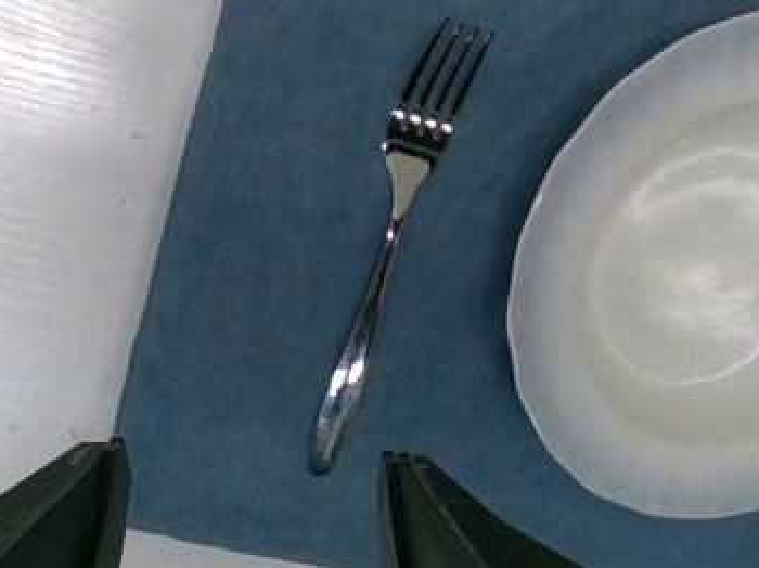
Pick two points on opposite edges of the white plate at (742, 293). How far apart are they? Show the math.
Actual size ≈ 20.5 cm
Edges: (741, 16), (741, 510)
Size in pixels = 510 - 16 = 494 px
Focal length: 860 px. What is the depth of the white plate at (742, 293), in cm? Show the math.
Depth = focal length · actual size / size in pixels = 860 · 20.5 / 494 = 35.7 cm
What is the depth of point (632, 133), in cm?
31.5
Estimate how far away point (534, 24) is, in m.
0.323
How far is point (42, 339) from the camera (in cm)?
34.0
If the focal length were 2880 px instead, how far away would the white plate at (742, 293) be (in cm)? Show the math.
Depth = focal length · actual size / size in pixels = 2880 · 20.5 / 494 = 119.5 cm
